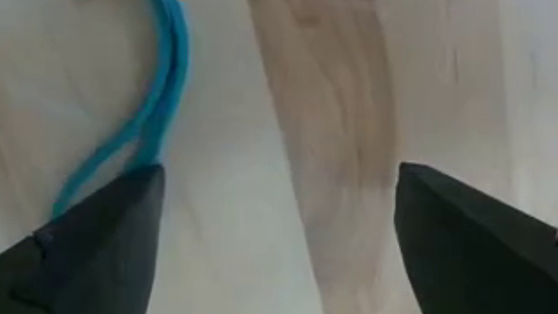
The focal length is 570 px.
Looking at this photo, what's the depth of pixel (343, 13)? 9.7 centimetres
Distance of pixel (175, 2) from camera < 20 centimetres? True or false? True
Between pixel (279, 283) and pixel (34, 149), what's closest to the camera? Pixel (34, 149)
